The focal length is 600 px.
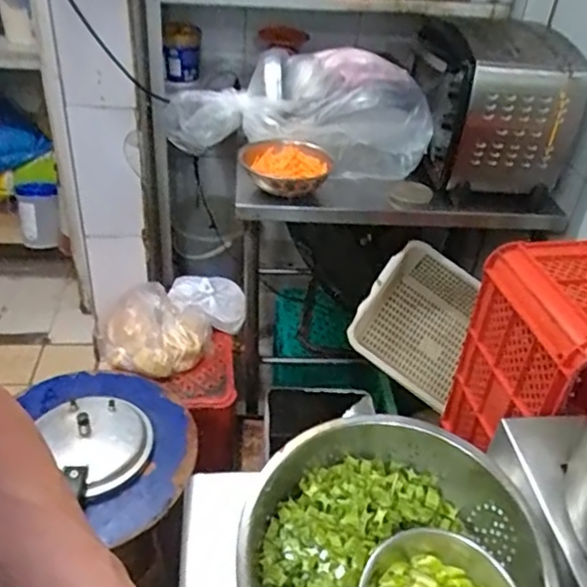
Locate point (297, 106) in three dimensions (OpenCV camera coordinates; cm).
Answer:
(1.1, -45.2, 145.7)

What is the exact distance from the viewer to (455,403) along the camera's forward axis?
1258 millimetres

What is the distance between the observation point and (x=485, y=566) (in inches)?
25.74

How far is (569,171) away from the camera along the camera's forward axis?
57.37 inches

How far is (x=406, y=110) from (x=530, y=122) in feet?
0.947

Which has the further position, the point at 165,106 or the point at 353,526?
the point at 165,106

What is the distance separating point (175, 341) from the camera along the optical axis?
1604mm

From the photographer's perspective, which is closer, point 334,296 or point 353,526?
point 353,526

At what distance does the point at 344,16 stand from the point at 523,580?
1632 mm

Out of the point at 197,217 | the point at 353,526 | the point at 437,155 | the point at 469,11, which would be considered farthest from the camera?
the point at 197,217

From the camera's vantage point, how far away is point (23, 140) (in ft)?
7.073

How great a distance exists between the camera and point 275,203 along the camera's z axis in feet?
4.496

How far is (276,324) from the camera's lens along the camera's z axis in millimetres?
1913

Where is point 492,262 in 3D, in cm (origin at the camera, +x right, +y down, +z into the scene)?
(35.7, -5.6, 107.7)

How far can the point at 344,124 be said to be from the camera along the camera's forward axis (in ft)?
4.874

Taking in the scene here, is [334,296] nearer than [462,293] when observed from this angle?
No

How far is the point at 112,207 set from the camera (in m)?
1.713

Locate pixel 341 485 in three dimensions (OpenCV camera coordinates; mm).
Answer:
(57, 226, 711)

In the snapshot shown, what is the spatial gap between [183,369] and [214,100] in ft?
2.313

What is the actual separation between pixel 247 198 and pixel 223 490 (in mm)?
741

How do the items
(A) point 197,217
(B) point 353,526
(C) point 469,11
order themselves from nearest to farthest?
(B) point 353,526
(C) point 469,11
(A) point 197,217

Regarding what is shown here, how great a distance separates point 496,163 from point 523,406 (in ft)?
1.986

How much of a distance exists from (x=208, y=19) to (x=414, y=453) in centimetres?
159.3
